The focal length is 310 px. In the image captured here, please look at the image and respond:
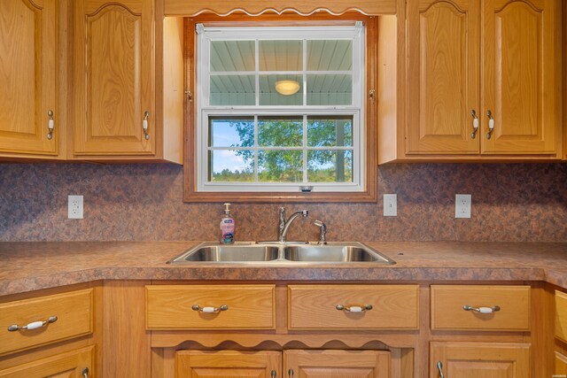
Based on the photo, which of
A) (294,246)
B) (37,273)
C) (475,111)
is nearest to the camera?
(37,273)

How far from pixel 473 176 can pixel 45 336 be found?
2.04 m

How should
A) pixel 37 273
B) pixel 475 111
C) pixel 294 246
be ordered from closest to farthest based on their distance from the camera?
pixel 37 273
pixel 475 111
pixel 294 246

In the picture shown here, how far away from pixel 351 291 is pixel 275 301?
280 mm

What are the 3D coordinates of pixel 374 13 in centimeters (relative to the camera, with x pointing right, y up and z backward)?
(42, 81, -144)

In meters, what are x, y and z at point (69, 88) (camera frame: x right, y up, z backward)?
(-0.97, 0.46, -1.41)

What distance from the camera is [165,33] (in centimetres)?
146

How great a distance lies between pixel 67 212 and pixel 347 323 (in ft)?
5.21

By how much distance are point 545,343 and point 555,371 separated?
3.7 inches

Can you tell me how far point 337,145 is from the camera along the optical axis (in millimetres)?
1836

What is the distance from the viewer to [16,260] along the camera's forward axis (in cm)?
124

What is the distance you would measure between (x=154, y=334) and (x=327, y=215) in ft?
3.29

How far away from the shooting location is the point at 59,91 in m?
1.40

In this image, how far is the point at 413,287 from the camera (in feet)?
3.74

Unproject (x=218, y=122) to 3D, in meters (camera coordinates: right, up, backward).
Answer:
(-0.38, 0.39, -1.84)

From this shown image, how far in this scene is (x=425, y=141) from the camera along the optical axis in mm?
1402

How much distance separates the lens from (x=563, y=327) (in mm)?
1074

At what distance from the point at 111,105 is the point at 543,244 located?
2252 millimetres

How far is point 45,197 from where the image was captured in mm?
1728

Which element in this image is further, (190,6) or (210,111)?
(210,111)

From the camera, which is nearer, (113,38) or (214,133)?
(113,38)

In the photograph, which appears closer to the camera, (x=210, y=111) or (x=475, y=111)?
(x=475, y=111)

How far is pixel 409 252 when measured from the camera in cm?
141
